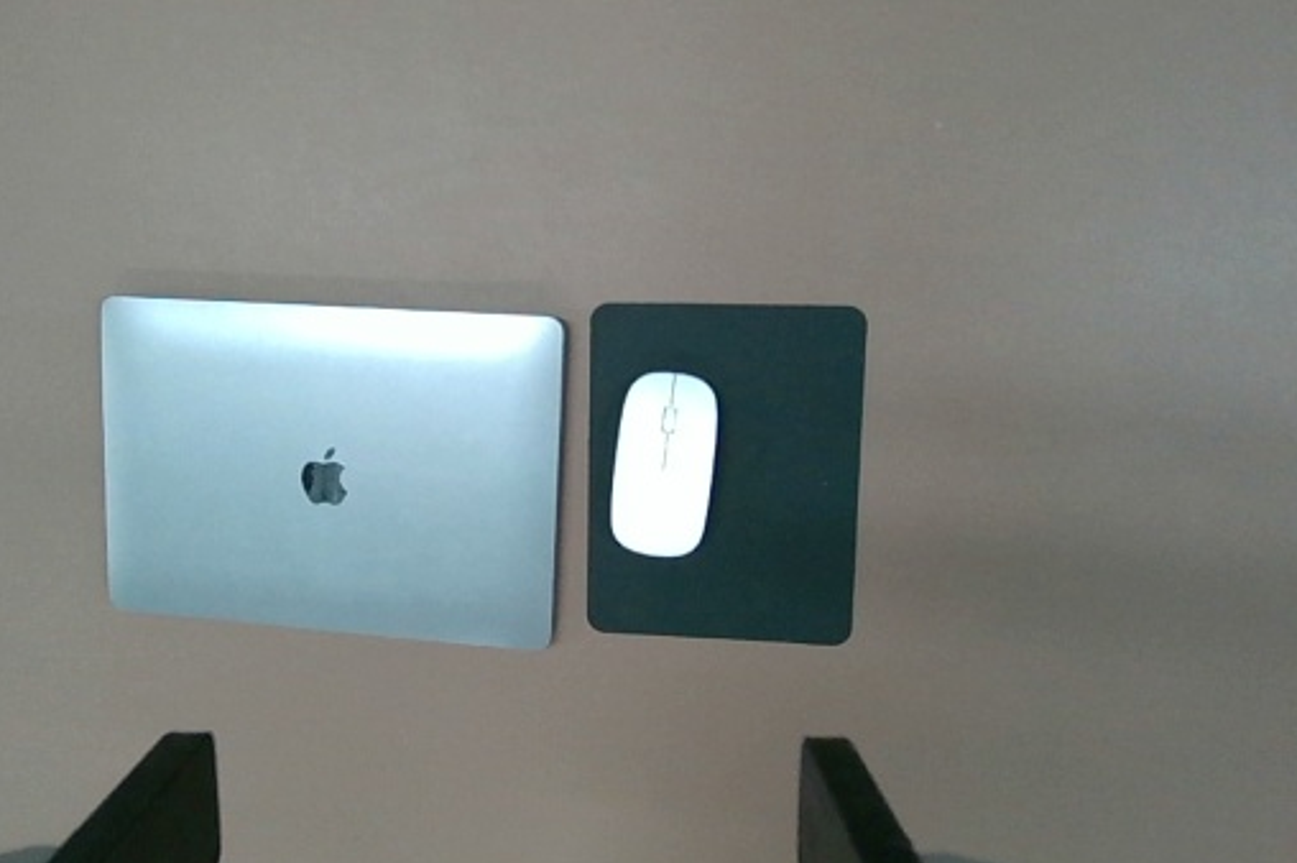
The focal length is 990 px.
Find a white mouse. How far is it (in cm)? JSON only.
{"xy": [672, 417], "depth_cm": 59.7}
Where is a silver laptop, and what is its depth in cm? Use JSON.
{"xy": [343, 468], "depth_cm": 63.5}
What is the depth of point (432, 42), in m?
0.599
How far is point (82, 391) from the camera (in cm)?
65.8
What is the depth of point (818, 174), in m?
0.581
